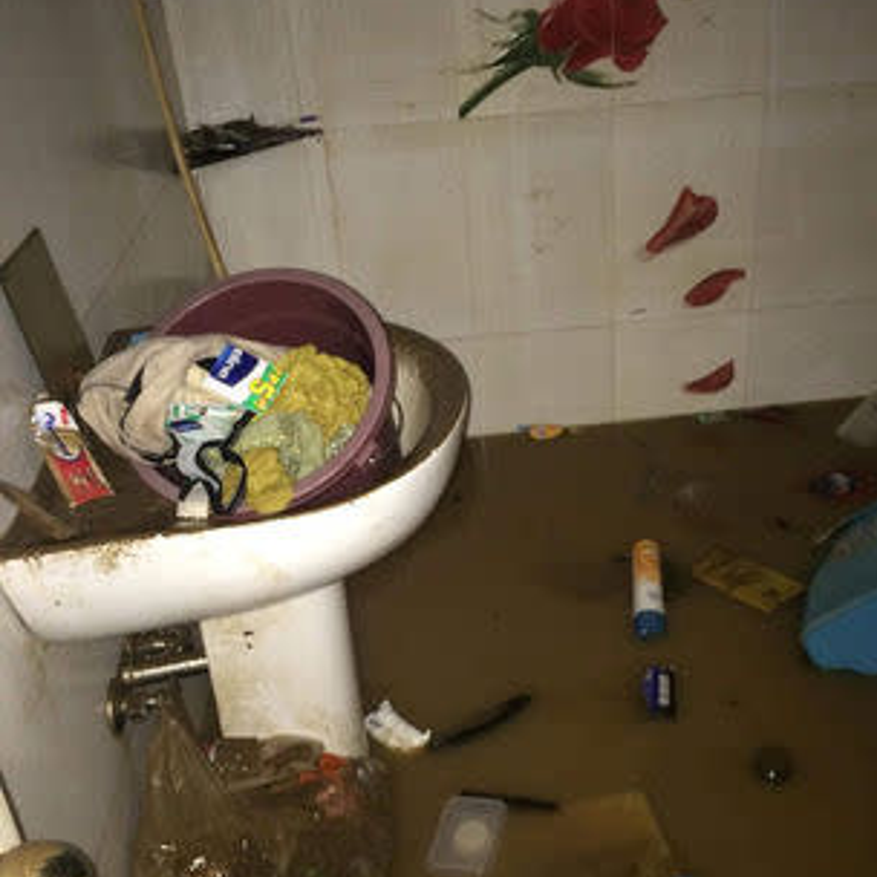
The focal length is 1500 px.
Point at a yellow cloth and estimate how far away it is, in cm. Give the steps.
Location: (313, 399)
Edges: (252, 509), (341, 359)
Size in pixels = √((341 - 252)² + (509 - 359)²) = 174 px
Actual size ≈ 18.8 cm
Depth = focal length · actual size / size in pixels = 1500 · 18.8 / 174 = 162.1 cm
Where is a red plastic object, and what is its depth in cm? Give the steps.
Location: (292, 327)
Edges: (240, 275), (385, 477)
Size in pixels = √((385 - 240)² + (477 - 275)²) = 249 px
Actual size ≈ 28.6 cm
Depth = focal length · actual size / size in pixels = 1500 · 28.6 / 249 = 172.3 cm
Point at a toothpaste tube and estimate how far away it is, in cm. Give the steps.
Location: (67, 454)
Edges: (41, 399), (93, 500)
Size in pixels = √((93 - 41)² + (500 - 399)²) = 114 px
Actual size ≈ 12.1 cm
Depth = focal length · actual size / size in pixels = 1500 · 12.1 / 114 = 159.2 cm
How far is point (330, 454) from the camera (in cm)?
161.6
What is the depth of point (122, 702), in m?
1.83
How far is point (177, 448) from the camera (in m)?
1.55
